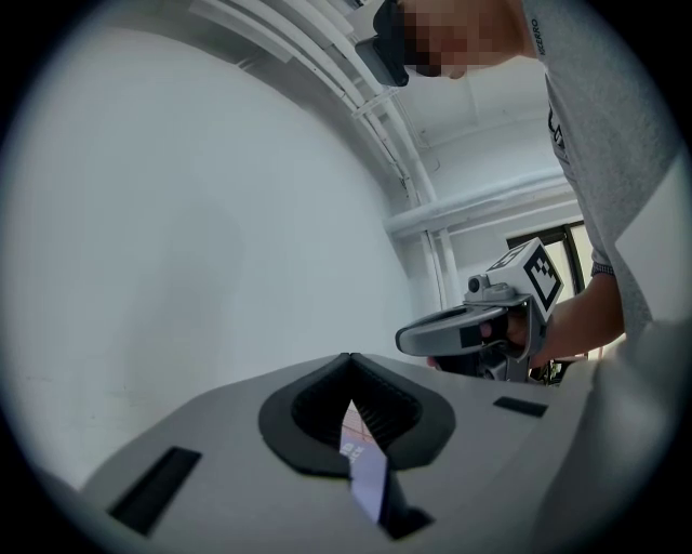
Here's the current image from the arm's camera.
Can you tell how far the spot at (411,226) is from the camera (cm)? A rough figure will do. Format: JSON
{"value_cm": 148}
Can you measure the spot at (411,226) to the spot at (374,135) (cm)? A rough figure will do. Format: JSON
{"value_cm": 94}
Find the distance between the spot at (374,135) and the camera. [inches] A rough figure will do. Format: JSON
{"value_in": 49}
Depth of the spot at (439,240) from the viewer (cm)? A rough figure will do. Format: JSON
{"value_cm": 157}
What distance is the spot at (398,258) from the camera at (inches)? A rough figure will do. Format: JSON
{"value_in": 63}
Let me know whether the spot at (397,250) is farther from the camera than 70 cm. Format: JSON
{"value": true}
